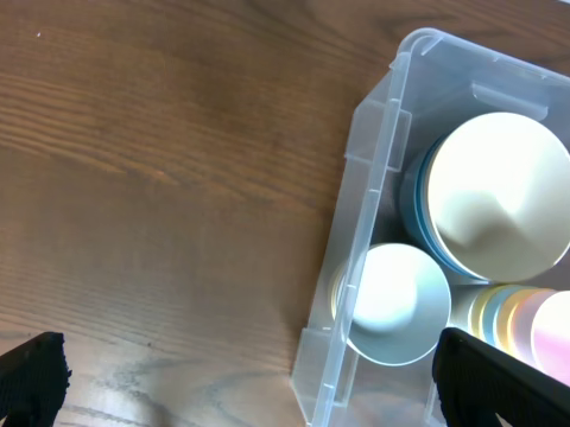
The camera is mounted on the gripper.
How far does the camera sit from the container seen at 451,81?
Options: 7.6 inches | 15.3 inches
15.3 inches
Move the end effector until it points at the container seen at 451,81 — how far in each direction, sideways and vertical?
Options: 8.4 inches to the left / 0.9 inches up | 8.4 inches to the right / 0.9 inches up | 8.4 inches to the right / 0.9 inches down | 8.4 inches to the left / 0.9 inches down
8.4 inches to the right / 0.9 inches up
